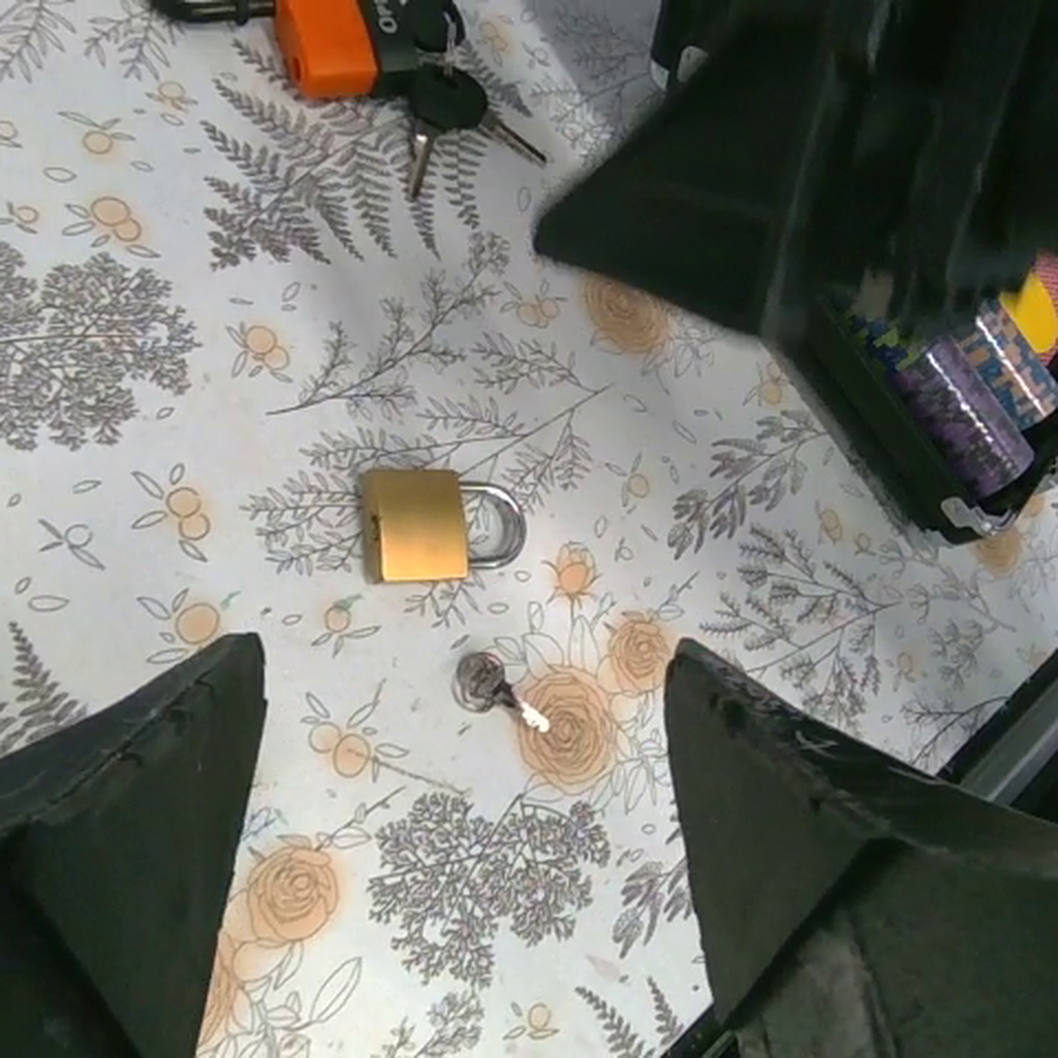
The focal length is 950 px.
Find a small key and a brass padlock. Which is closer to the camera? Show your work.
Small key: pixel (450, 109), depth ≈ 35.5 cm
Brass padlock: pixel (417, 549), depth ≈ 30.3 cm
Compare the depths: 30.3 < 35.5
Answer: brass padlock
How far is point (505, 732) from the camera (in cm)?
31.4
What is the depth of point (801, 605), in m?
0.39
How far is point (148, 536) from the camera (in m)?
0.28
